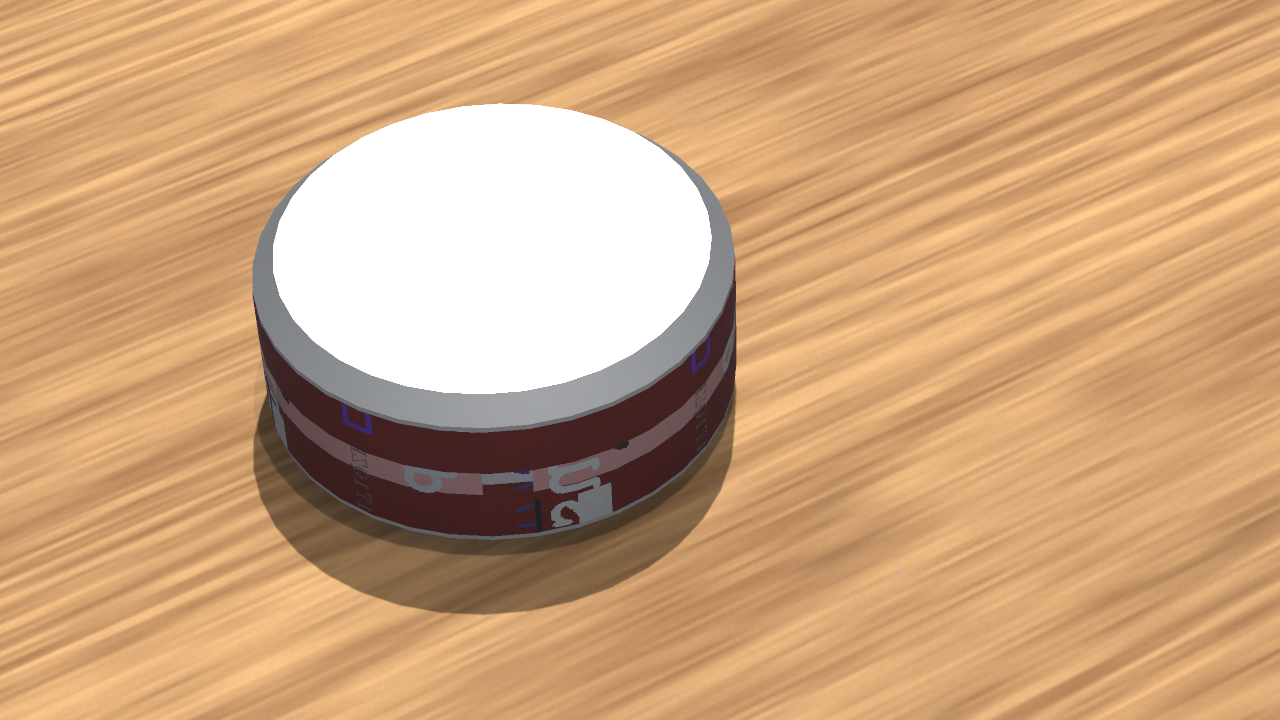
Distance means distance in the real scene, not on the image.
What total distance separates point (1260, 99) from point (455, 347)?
190 mm

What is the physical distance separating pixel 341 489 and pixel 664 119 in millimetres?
123

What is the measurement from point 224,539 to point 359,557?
0.080 feet

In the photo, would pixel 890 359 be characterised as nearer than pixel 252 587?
No

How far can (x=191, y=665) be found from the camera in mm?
545

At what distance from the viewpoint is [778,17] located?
67.0cm

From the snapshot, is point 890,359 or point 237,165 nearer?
point 890,359

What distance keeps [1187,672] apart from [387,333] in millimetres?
146

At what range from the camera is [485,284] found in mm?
560

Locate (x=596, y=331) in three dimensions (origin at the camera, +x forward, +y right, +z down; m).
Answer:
(0.551, -0.007, -0.005)

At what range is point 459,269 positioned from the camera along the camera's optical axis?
0.563 meters

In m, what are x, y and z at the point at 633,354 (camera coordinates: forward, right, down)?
(0.547, -0.001, -0.001)

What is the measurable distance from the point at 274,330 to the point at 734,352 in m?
0.083

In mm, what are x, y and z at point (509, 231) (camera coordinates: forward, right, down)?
(570, -23, -23)

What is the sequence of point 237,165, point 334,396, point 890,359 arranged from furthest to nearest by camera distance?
point 237,165
point 890,359
point 334,396

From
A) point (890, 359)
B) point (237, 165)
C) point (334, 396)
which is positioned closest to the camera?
point (334, 396)

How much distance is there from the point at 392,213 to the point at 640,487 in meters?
0.066

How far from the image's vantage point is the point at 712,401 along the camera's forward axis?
56.9 centimetres

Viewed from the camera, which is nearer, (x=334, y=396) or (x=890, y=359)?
(x=334, y=396)

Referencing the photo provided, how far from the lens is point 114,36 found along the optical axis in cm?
67.2

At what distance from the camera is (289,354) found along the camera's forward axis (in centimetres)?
55.4

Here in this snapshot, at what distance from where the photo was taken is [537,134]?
590 millimetres

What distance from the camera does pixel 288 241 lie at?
57.0 cm
